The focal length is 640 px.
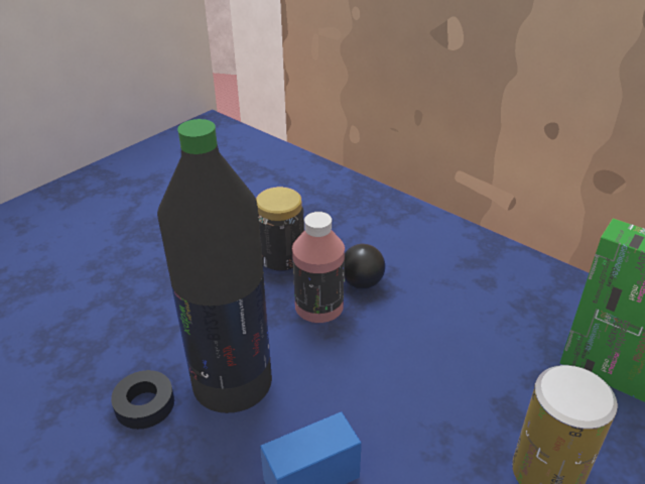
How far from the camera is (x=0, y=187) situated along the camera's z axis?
0.974 metres

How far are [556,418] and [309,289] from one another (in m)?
0.318

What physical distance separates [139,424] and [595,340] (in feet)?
1.588

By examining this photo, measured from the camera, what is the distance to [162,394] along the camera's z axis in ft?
2.187

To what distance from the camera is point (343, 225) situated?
36.80 inches

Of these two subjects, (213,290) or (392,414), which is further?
(392,414)

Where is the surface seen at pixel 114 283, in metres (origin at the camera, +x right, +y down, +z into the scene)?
(-0.273, 0.055, 0.835)

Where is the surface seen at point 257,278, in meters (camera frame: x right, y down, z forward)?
(-0.060, 0.034, 0.592)

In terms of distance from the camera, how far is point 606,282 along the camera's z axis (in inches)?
24.91

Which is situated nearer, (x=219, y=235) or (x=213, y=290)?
(x=219, y=235)

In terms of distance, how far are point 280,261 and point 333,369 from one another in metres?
0.181

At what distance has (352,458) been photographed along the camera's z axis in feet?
1.913

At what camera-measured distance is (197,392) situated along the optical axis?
67.3 centimetres

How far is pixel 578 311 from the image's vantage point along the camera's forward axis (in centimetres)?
66.9

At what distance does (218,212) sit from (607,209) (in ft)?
2.436

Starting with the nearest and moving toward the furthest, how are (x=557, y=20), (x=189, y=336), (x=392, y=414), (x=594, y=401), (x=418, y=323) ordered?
(x=594, y=401) < (x=189, y=336) < (x=392, y=414) < (x=418, y=323) < (x=557, y=20)

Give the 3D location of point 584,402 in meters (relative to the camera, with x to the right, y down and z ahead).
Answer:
(0.217, 0.134, 0.528)

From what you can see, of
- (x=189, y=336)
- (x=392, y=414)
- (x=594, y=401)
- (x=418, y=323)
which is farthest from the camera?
(x=418, y=323)

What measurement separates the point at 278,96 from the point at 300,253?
4.359 ft

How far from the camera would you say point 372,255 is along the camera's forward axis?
792 mm

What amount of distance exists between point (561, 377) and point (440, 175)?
28.38 inches

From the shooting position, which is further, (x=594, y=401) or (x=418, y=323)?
(x=418, y=323)

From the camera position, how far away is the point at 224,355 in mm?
617
